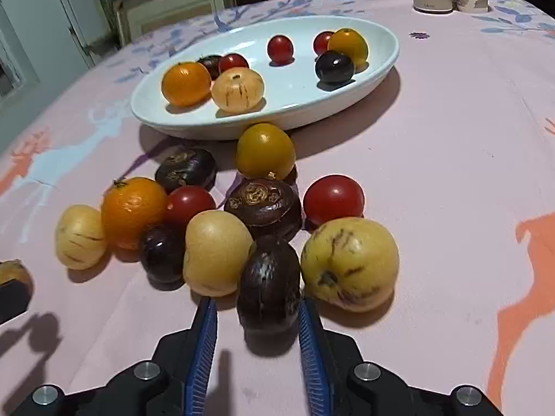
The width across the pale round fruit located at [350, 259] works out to 3.9 centimeters.
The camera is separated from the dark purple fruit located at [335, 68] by 25.3 centimeters.
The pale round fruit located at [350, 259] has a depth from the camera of 12.4 centimeters.
